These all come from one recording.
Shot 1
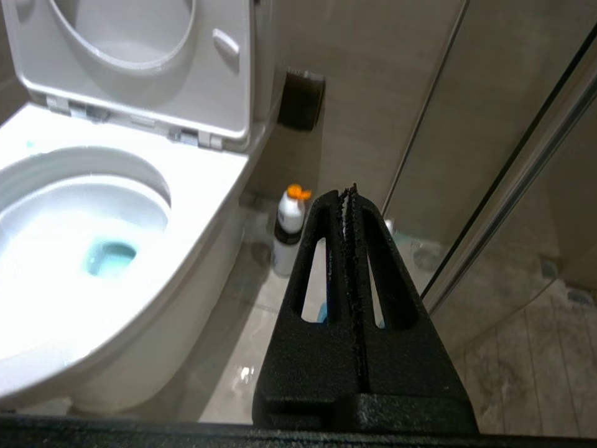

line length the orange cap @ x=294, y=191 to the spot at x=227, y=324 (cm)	34.8
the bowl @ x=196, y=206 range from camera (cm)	61.1
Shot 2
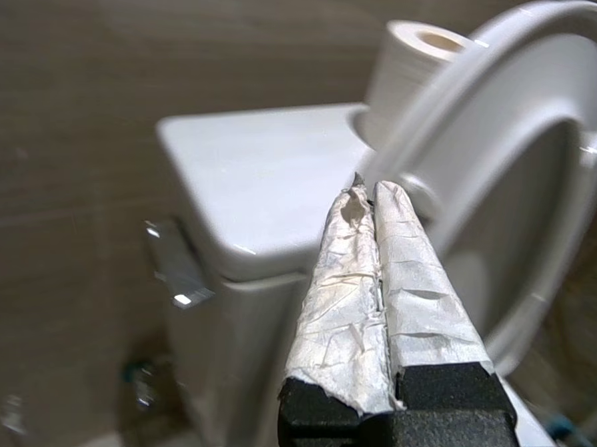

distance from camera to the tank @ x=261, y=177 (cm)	33.9
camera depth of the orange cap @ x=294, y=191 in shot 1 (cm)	86.7
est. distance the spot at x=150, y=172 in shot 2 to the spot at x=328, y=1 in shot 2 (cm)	28.3
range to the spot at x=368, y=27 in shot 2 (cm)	51.7
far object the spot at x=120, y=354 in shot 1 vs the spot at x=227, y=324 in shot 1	spot at x=227, y=324 in shot 1
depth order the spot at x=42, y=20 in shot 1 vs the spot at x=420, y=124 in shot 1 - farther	spot at x=420, y=124 in shot 1
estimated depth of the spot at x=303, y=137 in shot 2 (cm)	40.1
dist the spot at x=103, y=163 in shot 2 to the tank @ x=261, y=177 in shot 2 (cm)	23.8
